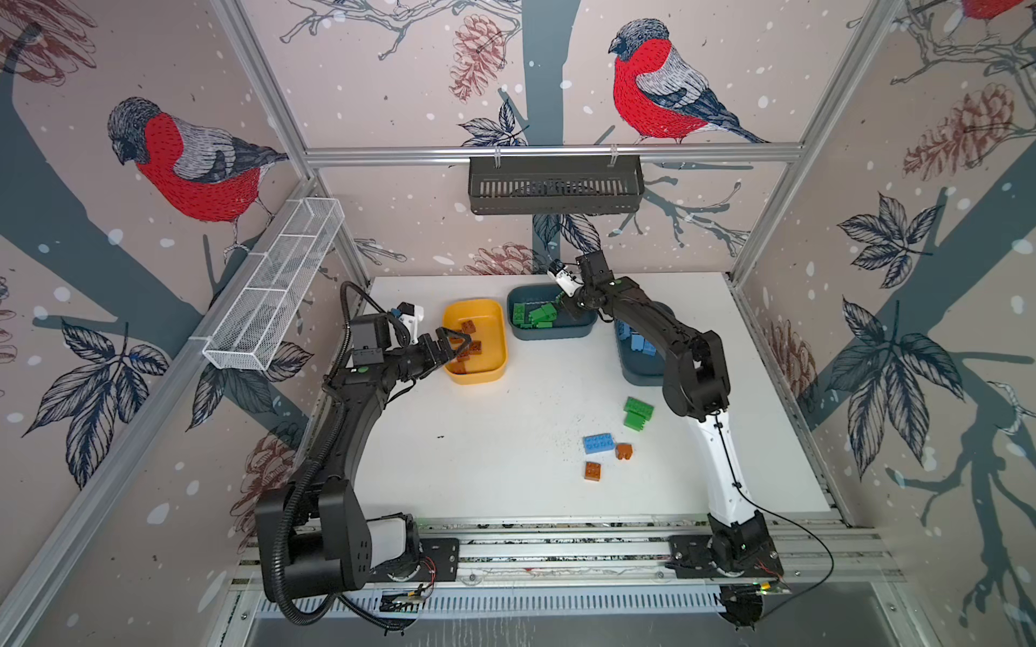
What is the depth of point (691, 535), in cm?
76.8
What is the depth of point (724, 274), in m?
1.281
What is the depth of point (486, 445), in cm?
90.9
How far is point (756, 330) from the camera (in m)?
1.180
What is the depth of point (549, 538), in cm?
78.0
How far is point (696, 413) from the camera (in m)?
0.631
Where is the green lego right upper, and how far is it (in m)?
(638, 407), 0.942 m
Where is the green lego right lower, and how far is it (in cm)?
(633, 421), 92.6 cm
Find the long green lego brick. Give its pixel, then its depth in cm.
(519, 308), 114.4 cm
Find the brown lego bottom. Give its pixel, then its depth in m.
(593, 470), 0.840 m
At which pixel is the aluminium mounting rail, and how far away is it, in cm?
(554, 554), 76.3 cm
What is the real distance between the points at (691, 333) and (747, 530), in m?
0.340
